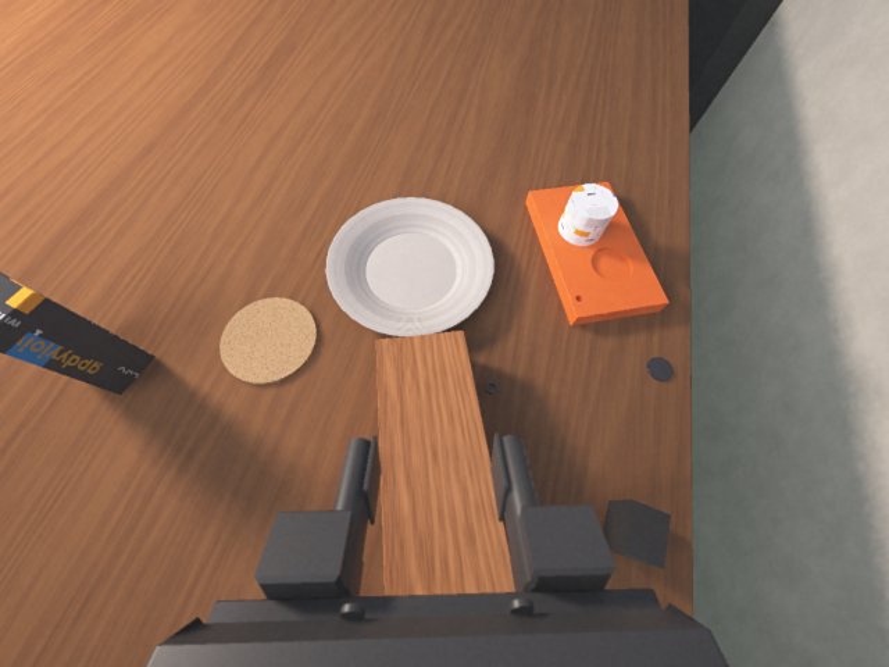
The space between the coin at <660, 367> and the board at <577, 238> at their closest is 1.8 inches.
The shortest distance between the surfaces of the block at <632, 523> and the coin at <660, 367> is 4.6 inches.
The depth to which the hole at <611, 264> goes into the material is 0.2 inches.
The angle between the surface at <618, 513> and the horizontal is 90 degrees.
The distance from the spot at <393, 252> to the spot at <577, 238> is 7.4 inches.
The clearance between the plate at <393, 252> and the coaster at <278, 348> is 1.2 inches.
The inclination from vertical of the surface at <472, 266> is 66 degrees.
